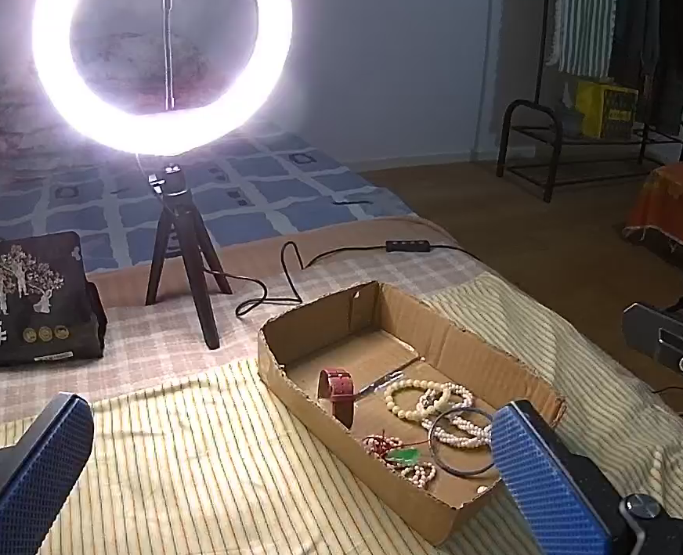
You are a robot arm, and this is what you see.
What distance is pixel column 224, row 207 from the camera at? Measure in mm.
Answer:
925 mm.
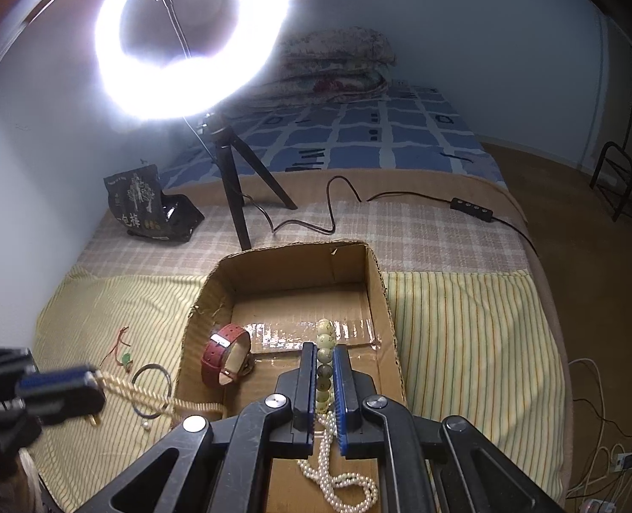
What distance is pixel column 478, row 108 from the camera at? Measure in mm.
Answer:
1137 mm.
